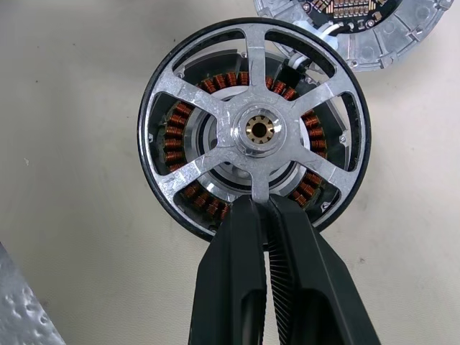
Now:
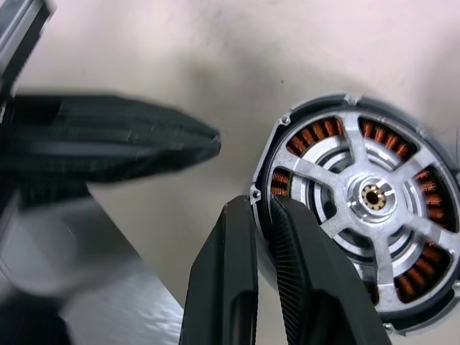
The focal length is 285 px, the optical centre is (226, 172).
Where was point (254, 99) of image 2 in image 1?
[138, 53]
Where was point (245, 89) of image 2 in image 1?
[132, 41]
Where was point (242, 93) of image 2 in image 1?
[128, 44]
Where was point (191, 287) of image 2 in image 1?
on the gripper
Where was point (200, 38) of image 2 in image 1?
out of view
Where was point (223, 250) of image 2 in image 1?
on the gripper
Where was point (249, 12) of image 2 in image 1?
out of view
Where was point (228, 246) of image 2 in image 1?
on the gripper
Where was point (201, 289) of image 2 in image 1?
on the gripper
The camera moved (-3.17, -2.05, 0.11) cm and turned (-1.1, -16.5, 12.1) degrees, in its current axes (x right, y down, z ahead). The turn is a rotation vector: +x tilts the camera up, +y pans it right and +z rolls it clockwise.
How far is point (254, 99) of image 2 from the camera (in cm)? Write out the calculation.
Match in image 1: (138, 53)
Lens distortion: small
With the camera's turn undone = (138, 53) rotated by (1.1, 16.5, -12.1) degrees = (200, 65)
Shift in x = 200 - 254 = -54 px
Pixels from centre = 200 - 226 = -26 px
Depth = (focal length × move right - pixels from centre × move ahead) / shift = (285 × (-3.17) - (-26) × 0.11) / (-54) = (-903.45 - (-2.86)) / (-54) = -900.59 / (-54) = 16.7 cm
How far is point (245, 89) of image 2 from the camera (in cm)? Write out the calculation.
Match in image 1: (132, 41)
Lens distortion: small
With the camera's turn undone = (132, 41) rotated by (1.1, 16.5, -12.1) degrees = (192, 56)
Shift in x = 192 - 245 = -53 px
Pixels from centre = 192 - 226 = -34 px
Depth = (focal length × move right - pixels from centre × move ahead) / shift = (285 × (-3.17) - (-34) × 0.11) / (-53) = (-903.45 - (-3.74)) / (-53) = -899.71 / (-53) = 17.0 cm
